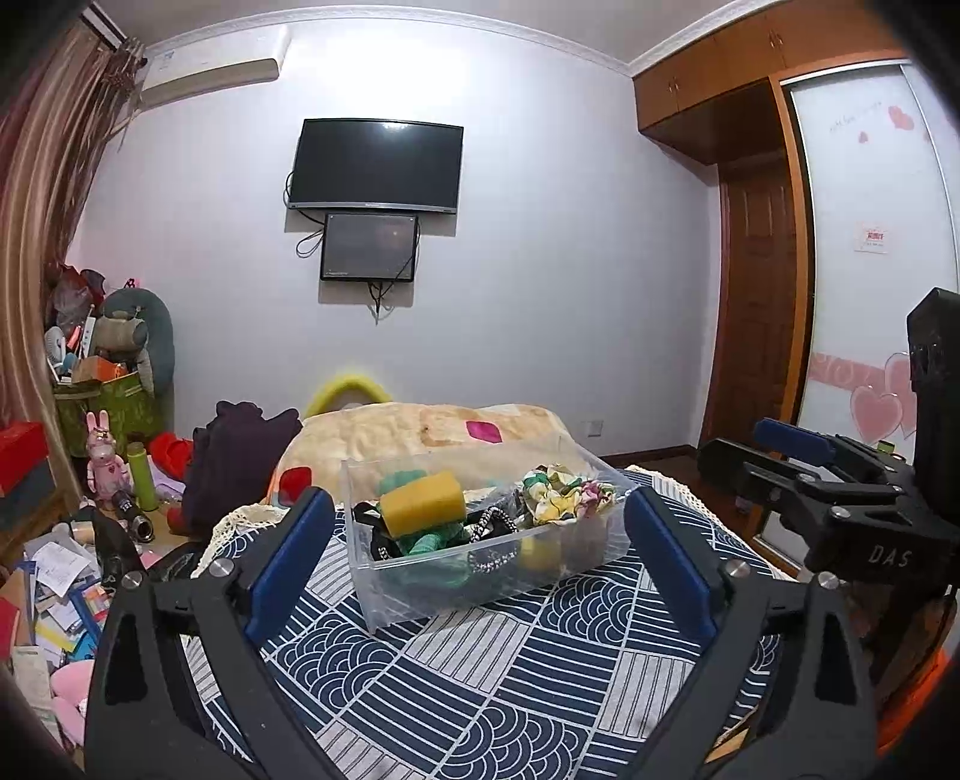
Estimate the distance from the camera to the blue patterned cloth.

19.0 cm

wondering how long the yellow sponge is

6.5 cm

